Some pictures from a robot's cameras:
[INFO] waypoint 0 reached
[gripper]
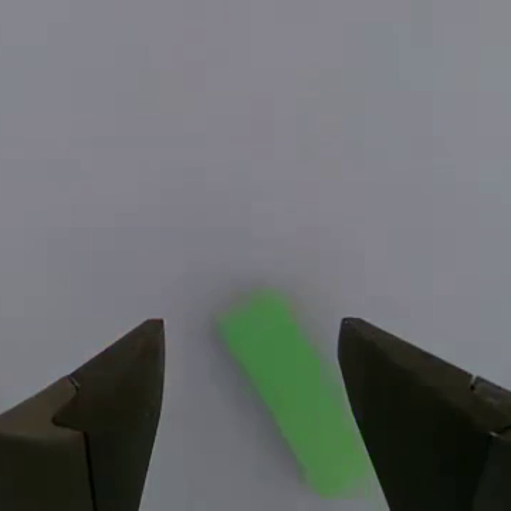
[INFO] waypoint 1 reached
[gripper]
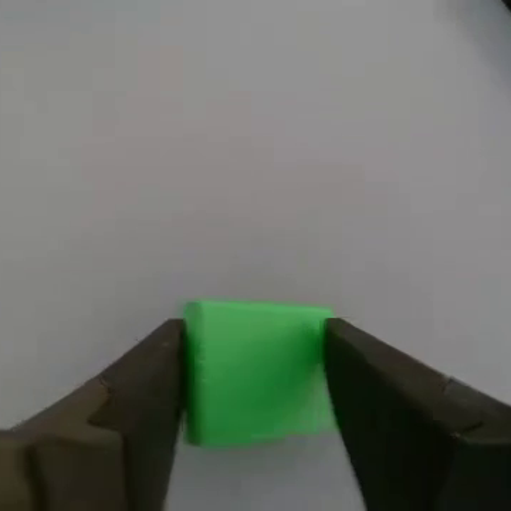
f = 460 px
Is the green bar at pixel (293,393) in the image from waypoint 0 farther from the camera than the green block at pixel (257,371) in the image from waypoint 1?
yes

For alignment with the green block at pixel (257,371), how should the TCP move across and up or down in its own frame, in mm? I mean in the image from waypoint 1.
right 0 millimetres, down 1 millimetre

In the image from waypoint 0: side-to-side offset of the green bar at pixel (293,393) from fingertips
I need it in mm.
right 20 millimetres

